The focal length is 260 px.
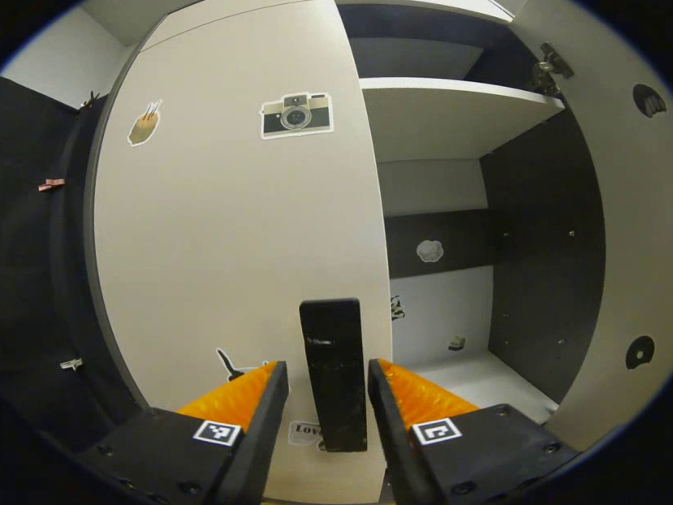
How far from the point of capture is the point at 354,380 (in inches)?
5.02

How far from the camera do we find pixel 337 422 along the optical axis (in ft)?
0.43

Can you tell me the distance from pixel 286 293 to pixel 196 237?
7.8 cm

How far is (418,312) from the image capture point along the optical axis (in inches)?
18.95

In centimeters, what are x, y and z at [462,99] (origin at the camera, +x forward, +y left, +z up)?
(20.1, -13.3, 17.6)

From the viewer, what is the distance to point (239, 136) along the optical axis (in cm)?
15.6

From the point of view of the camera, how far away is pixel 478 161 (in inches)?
17.23

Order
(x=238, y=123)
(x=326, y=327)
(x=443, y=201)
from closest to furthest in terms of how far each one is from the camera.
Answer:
(x=326, y=327), (x=238, y=123), (x=443, y=201)

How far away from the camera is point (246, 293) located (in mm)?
163

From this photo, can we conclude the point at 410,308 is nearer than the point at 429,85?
No

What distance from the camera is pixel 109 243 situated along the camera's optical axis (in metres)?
0.16

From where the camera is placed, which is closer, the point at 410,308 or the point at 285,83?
the point at 285,83

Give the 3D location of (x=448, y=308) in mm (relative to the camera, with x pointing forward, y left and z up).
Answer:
(476, -225, -128)

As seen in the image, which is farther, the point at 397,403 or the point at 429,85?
the point at 429,85

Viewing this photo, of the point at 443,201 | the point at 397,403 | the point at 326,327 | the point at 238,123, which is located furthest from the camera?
the point at 443,201

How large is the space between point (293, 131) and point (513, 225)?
385 millimetres

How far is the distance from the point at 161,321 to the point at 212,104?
0.20 meters

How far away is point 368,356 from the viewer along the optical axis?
162mm

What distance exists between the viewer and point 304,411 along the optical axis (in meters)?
0.17

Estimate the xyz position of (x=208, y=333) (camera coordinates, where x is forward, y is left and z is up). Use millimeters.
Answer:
(167, 93, -69)

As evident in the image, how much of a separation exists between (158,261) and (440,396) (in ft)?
0.67

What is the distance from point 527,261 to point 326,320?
1.191ft

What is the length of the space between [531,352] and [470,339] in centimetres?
18.4
